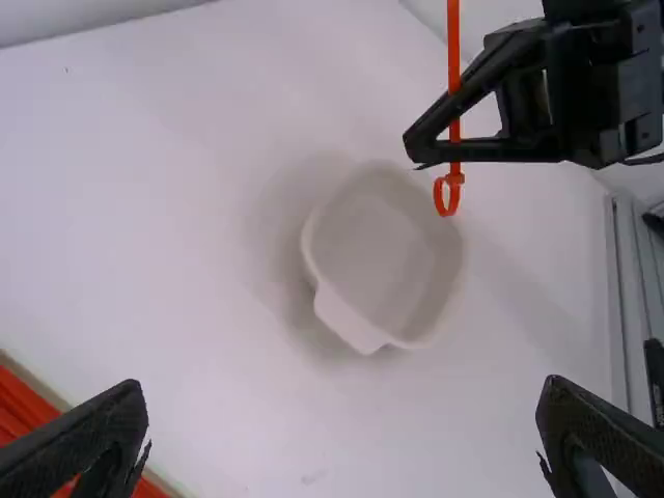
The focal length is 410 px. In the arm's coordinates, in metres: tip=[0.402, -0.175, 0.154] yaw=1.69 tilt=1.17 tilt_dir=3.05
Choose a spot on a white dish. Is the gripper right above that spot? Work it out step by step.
White dish: at (381, 254)
Going straight down, the gripper lands at: (199, 496)
Offset right in the image ~ 0.130 m
Offset up in the image ~ 0.214 m
Image right, in the arm's axes = (cos(yaw), sin(yaw)) = (cos(1.69), sin(1.69)) = (-0.119, 0.993)
Image up, in the arm's axes = (-sin(yaw), cos(yaw)) = (-0.993, -0.119)
Move = offset right * image right + offset up * image up = 0.130 * (-0.119, 0.993) + 0.214 * (-0.993, -0.119) = (-0.228, 0.104) m
New position = tip + move = (0.402, -0.175) + (-0.228, 0.104) = (0.174, -0.071) m
Distance to move = sqrt((-0.228)**2 + 0.104**2) = 0.251 m
Lined up (within 0.02 m)? 0.251 >= 0.02, so no
